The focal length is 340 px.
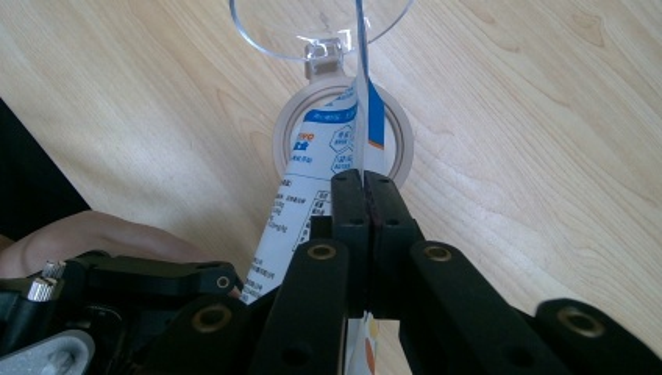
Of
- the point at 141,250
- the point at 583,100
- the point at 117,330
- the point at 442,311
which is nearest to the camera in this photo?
the point at 442,311

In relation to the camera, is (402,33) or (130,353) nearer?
(130,353)

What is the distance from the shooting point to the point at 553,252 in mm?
282

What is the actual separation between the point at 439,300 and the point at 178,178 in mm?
258

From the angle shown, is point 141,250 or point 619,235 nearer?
point 141,250

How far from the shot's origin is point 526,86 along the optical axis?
29.1 cm

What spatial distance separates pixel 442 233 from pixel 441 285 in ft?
0.743

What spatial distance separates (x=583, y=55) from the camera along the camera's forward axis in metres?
0.294

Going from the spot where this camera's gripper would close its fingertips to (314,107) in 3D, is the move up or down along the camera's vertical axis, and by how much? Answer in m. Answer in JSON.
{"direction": "up", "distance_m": 0.053}

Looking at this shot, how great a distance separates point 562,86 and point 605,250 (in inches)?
5.68

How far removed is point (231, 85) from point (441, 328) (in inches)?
10.52

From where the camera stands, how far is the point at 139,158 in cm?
27.5

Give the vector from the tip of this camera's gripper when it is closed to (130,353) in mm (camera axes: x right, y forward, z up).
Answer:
(-86, 18, -56)

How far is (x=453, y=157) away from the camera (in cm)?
28.4

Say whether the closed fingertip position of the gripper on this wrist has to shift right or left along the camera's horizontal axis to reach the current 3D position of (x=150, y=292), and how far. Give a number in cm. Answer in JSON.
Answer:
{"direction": "left", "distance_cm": 7.9}

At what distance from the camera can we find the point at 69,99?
27.6cm

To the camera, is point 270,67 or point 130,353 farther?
point 270,67

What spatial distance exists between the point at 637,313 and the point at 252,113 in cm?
36.2

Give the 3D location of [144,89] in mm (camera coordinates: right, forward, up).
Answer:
(-153, 279, 82)

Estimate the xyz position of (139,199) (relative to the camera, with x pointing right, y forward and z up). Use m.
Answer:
(-0.153, 0.272, -0.009)

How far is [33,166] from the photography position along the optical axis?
27.7 cm

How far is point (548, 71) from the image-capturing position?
292 mm

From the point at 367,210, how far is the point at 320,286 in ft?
0.104

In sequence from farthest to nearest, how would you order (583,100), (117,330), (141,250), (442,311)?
1. (583,100)
2. (141,250)
3. (117,330)
4. (442,311)

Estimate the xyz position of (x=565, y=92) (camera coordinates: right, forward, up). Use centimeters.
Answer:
(20.5, 29.2, 8.3)

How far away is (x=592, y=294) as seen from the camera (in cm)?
28.1

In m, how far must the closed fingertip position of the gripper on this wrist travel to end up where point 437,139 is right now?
0.197
